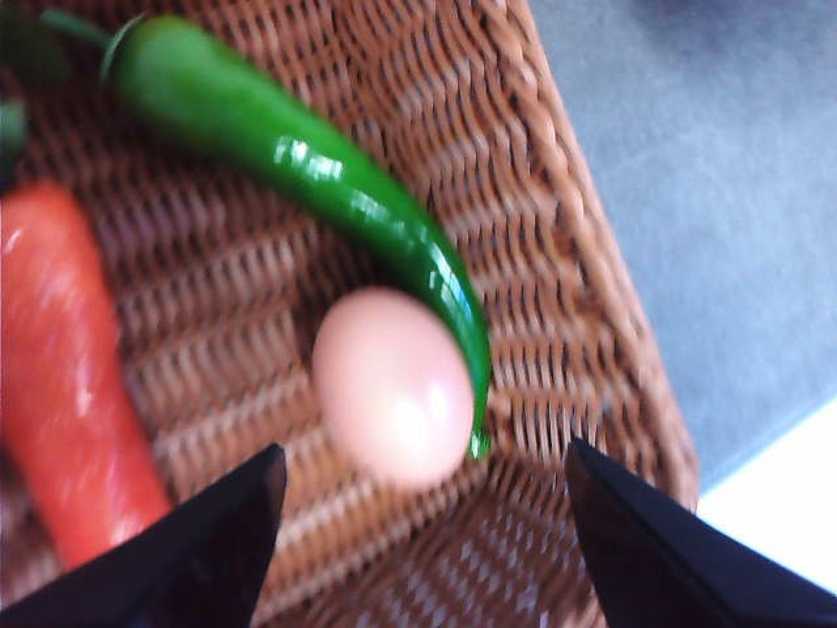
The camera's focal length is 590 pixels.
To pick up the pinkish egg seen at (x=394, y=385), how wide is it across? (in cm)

4.5cm

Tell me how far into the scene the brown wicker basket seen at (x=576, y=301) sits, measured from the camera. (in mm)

183mm

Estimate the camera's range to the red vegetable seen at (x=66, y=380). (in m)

0.146m

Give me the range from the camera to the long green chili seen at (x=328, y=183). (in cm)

16.6cm

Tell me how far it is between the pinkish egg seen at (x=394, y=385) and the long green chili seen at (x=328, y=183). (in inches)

2.3in

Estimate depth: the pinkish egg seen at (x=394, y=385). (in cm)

16.5cm

